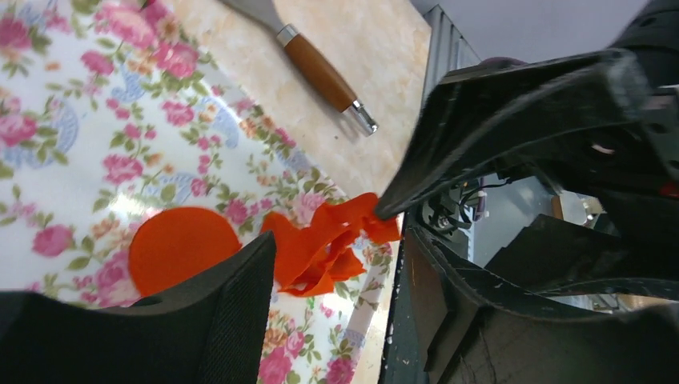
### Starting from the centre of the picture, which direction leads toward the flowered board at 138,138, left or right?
Left

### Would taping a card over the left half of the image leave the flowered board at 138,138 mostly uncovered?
No

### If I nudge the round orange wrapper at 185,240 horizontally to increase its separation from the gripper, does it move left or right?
Left

